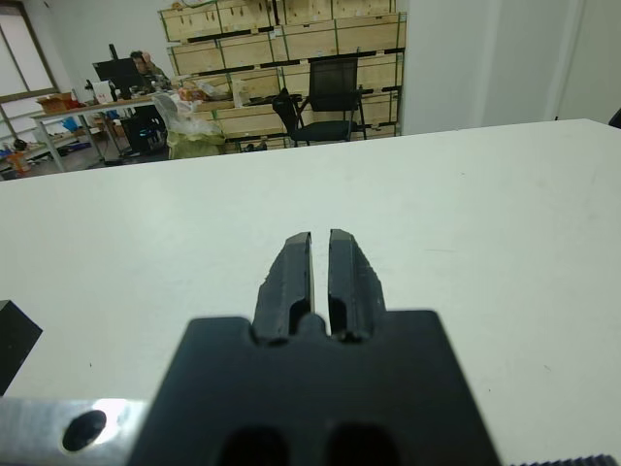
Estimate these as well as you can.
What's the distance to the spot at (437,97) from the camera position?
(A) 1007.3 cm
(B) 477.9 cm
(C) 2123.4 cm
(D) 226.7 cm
D
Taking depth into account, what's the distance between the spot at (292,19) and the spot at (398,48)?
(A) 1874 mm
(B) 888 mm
B
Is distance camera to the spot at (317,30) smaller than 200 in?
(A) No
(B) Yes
B
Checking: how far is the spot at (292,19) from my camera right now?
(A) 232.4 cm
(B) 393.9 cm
A
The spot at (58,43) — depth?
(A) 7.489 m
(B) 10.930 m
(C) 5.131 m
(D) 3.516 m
D
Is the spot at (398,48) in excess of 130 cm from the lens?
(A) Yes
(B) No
A
